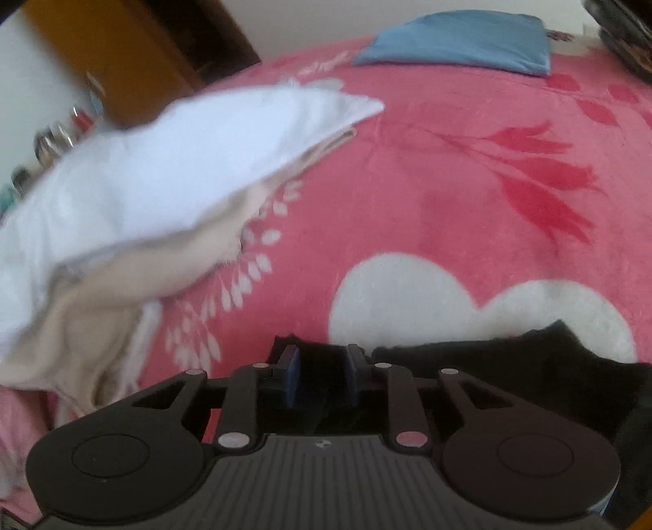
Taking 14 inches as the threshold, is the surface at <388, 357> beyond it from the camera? nope
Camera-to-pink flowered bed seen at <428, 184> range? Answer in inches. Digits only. 8.8
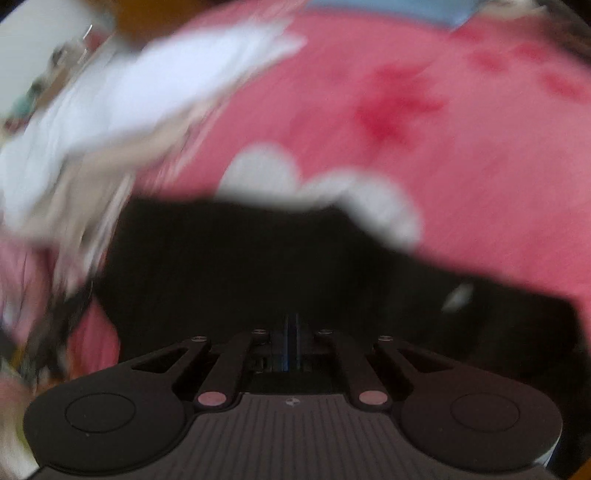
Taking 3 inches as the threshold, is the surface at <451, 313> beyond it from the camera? yep
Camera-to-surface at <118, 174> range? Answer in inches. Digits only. 11.9
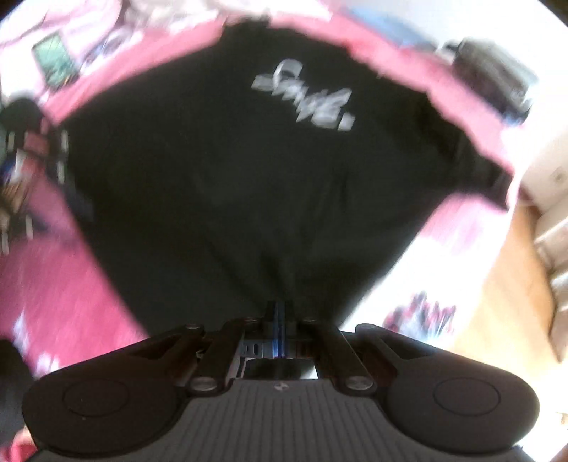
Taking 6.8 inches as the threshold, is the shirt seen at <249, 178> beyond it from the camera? yep
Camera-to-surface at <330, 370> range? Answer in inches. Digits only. 2.6
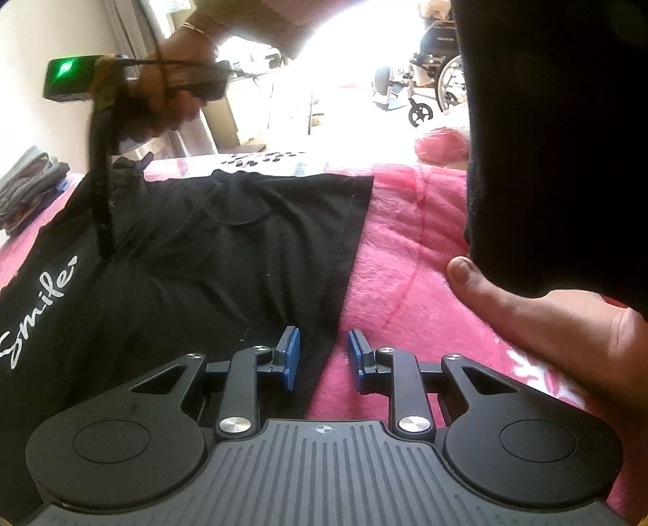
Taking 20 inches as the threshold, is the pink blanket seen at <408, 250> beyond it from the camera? nope
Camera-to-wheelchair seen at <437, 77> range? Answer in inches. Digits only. 49.1
